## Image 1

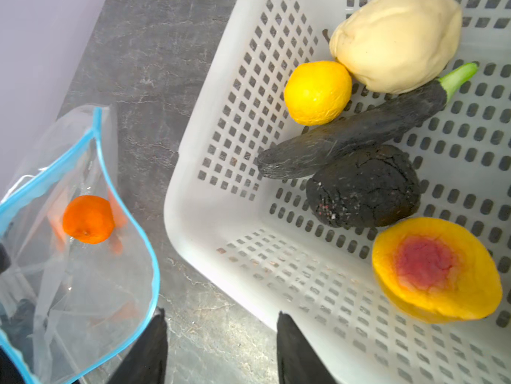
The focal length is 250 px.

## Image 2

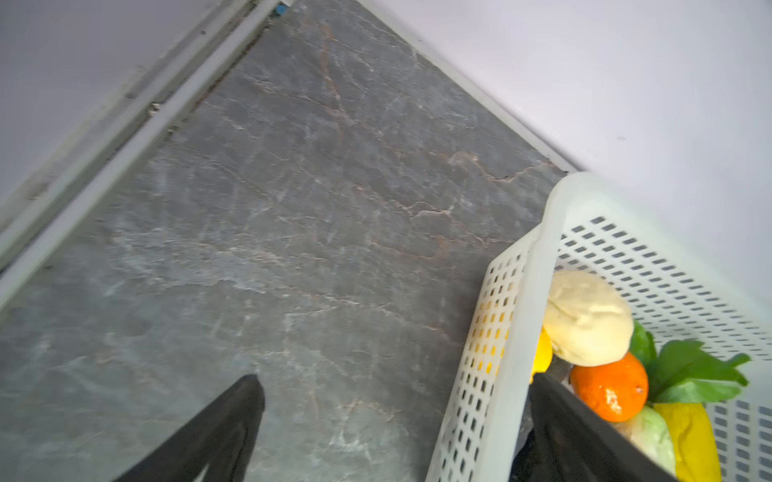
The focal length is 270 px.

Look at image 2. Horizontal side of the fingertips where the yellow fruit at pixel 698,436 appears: right
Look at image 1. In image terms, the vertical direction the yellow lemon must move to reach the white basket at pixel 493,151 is down.
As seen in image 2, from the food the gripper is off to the left.
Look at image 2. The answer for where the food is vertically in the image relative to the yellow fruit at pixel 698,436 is up.
